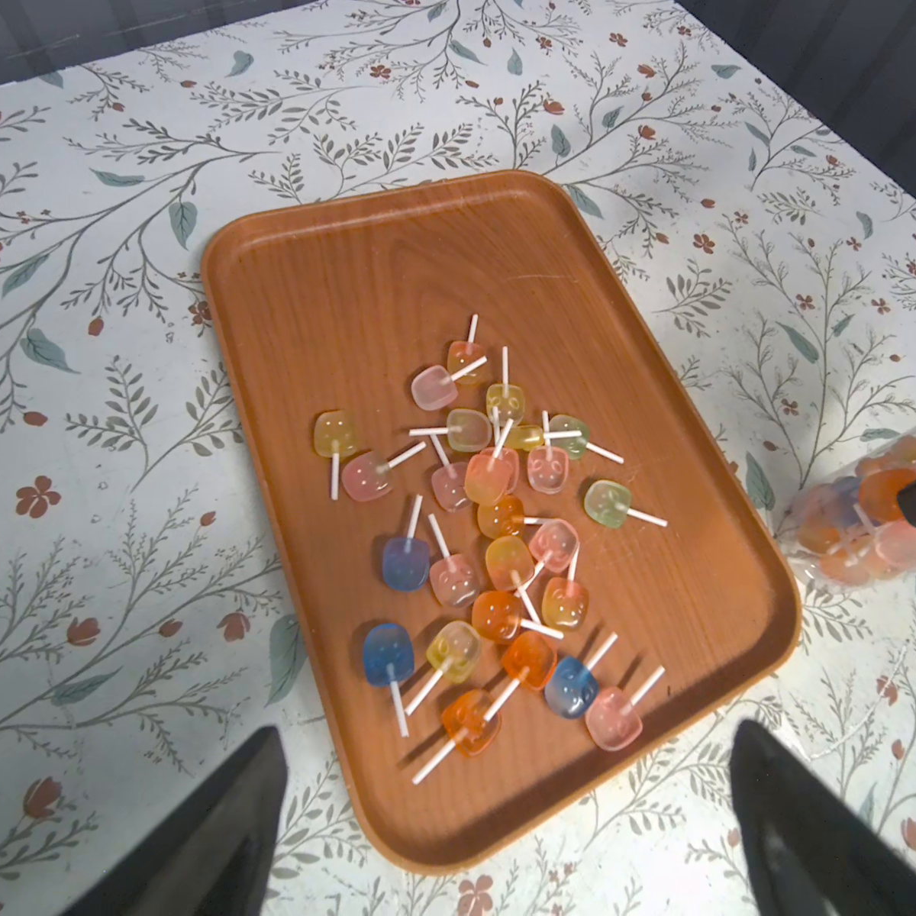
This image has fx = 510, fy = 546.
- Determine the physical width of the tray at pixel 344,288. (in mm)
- 226 mm
